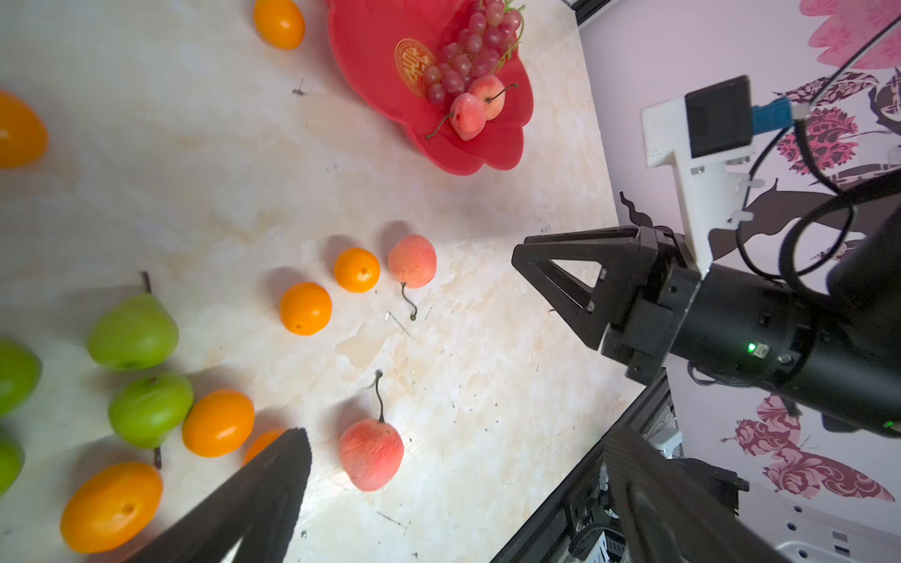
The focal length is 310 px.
Q: Which way would a fan aimed from the green pear @ (133,341) at the peach @ (411,259) push the air, left or right as seen by the camera?
A: Right
Q: Suppose a sheet of paper hides the photo's left half. Would most of the green pear @ (133,341) be hidden?
A: Yes
